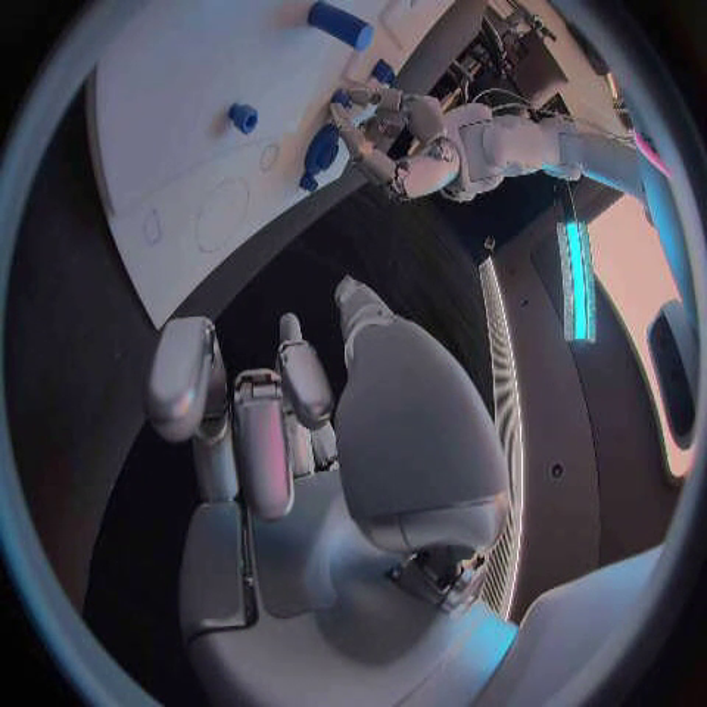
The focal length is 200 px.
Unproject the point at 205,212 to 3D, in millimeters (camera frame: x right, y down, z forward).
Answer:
(-114, -89, 119)

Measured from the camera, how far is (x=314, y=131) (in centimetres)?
17.0

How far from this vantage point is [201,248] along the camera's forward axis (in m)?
0.14

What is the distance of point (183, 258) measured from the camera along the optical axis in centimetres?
12.3

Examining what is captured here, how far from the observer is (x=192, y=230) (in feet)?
0.38

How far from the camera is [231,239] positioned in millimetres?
178

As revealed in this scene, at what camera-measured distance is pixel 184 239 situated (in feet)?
0.37

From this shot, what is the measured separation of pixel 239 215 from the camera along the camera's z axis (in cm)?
16.5

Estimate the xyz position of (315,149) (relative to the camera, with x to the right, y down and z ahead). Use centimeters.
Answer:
(-3.9, -19.5, 18.9)

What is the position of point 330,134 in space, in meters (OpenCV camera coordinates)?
(-0.022, -0.212, 0.185)

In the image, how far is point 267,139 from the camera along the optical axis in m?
0.12

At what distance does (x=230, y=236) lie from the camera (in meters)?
0.17
